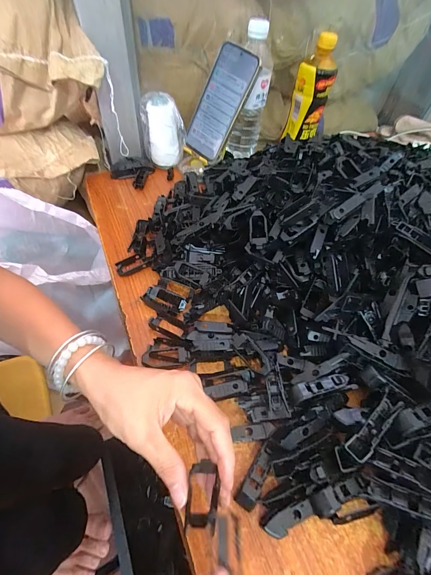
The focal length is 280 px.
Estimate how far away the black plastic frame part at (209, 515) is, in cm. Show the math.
Edges: (206, 459), (199, 529)
Real size across the line of sight ≈ 5.1 cm
Size in pixels = √((206 − 199)² + (529 − 459)²) = 70 px
Distance from the camera = focal length × real size ÷ size in pixels = 280 × 5.1 ÷ 70 = 20.4 cm
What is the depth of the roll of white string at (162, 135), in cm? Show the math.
Edges: (158, 91), (167, 169)
Real size across the line of sight ≈ 14.2 cm
Size in pixels = √((167 − 158)² + (169 − 91)²) = 79 px
Distance from the camera = focal length × real size ÷ size in pixels = 280 × 14.2 ÷ 79 = 50.3 cm
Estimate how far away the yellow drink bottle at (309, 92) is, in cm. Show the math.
Edges: (328, 31), (300, 140)
Real size across the line of sight ≈ 21.8 cm
Size in pixels = √((328 − 300)² + (140 − 31)²) = 113 px
Distance from the camera = focal length × real size ÷ size in pixels = 280 × 21.8 ÷ 113 = 54.0 cm
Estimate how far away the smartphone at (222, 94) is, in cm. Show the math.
Edges: (245, 48), (199, 156)
Real size across the line of sight ≈ 19.8 cm
Size in pixels = √((245 − 199)² + (156 − 48)²) = 117 px
Distance from the camera = focal length × real size ÷ size in pixels = 280 × 19.8 ÷ 117 = 47.4 cm
